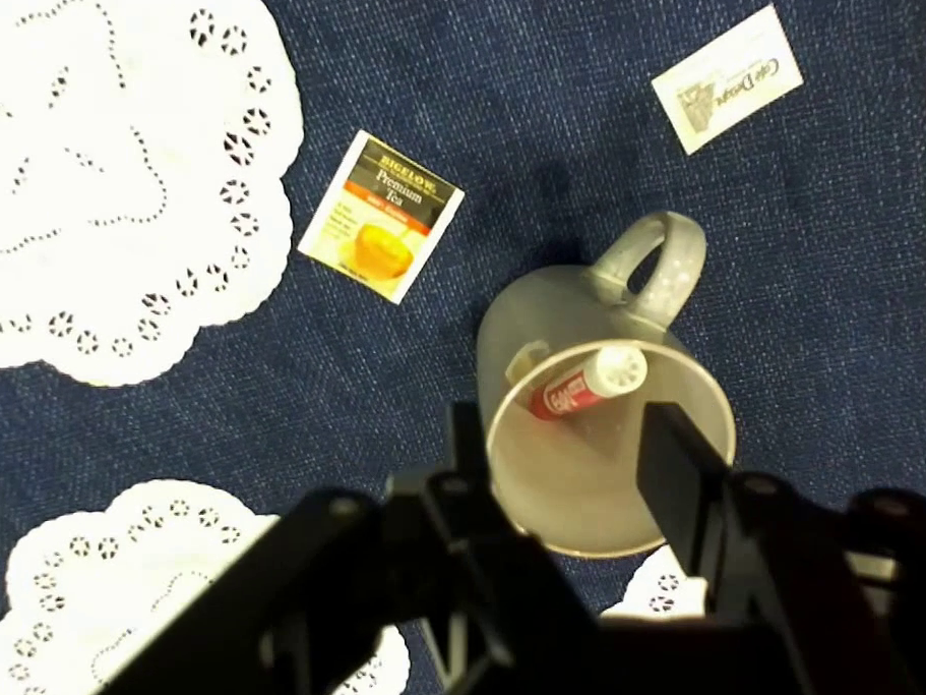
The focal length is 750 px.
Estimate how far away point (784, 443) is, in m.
0.406
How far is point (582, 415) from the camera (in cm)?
36.3
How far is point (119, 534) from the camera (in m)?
0.425
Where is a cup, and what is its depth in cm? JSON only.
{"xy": [565, 313], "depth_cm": 28.5}
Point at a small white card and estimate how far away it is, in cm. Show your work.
Pixel: (737, 74)
Edge pixels: (707, 43), (751, 113)
Size in the image = √((751 − 707)² + (113 − 43)²) = 83 px
Physical size ≈ 3.7 cm
Depth = focal length × physical size ÷ size in the image = 750 × 3.7 ÷ 83 = 33.4 cm
